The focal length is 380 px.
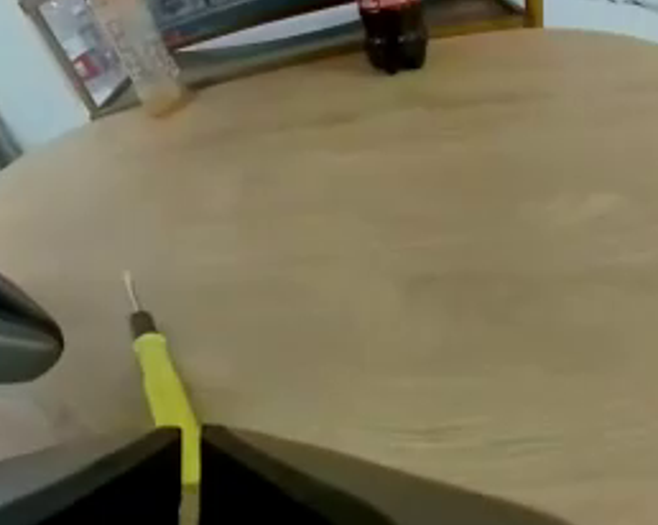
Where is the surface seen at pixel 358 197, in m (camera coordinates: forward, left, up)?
(0.268, -0.020, 0.043)

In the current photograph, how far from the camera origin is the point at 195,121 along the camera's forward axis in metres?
0.413

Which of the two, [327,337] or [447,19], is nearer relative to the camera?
[327,337]

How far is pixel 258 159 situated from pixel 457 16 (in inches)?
14.99

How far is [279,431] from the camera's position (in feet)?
0.551

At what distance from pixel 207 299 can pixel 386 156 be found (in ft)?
0.548

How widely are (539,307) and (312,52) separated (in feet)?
1.361

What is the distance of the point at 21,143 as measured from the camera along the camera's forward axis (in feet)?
3.181

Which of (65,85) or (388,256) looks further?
(65,85)

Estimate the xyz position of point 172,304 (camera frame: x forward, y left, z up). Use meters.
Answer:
(0.229, 0.097, -0.028)

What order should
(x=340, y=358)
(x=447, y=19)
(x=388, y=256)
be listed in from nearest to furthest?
1. (x=340, y=358)
2. (x=388, y=256)
3. (x=447, y=19)

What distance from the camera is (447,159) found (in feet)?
0.915

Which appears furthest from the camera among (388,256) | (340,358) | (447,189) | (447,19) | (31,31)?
(31,31)

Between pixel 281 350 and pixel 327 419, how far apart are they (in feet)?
0.143

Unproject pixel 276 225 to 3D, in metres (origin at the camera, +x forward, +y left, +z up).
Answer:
(0.262, 0.034, 0.025)

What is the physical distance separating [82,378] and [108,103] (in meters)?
0.561

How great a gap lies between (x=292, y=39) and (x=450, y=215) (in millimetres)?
571

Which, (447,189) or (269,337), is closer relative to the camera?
(269,337)

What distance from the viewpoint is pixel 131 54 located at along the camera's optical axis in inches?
14.93

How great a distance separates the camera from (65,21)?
0.728 m

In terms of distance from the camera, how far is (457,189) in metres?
0.256

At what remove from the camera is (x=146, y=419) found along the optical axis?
0.177 metres

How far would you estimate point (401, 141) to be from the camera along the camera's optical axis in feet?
0.995
